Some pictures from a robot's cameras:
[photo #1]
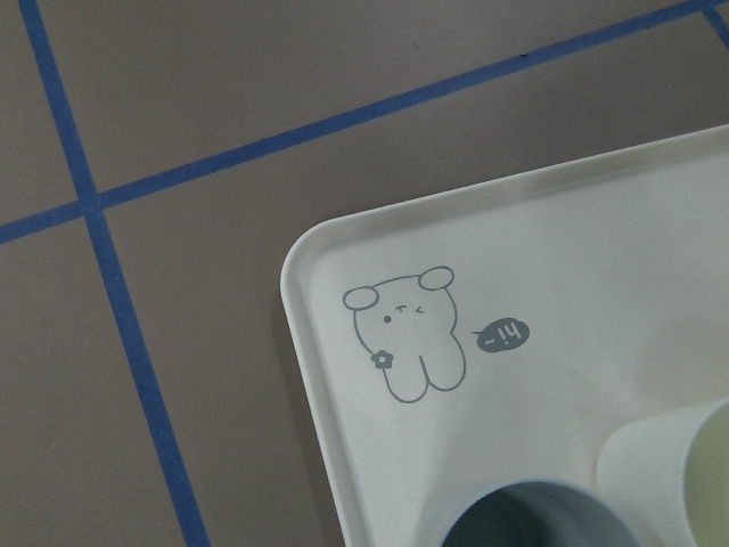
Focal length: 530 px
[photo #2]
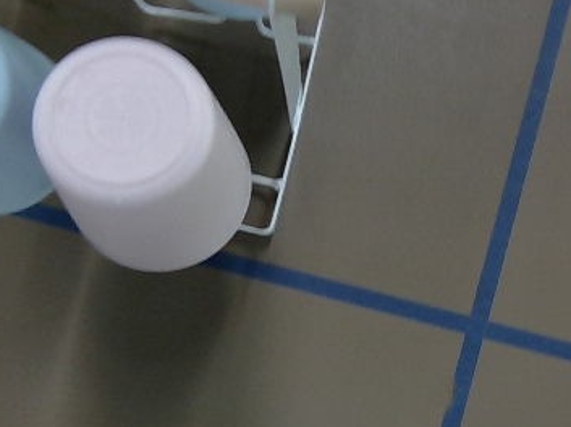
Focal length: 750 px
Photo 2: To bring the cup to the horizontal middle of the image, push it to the right.
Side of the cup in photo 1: right.
